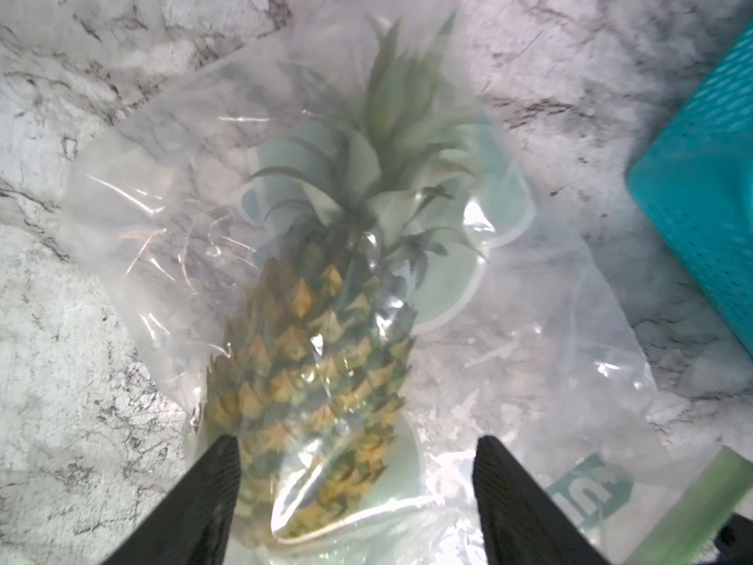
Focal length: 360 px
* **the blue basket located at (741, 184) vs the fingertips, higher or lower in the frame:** higher
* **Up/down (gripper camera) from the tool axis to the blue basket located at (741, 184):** up
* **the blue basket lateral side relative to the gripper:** right
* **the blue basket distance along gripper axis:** 3.8 inches
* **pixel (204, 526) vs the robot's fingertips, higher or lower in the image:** lower
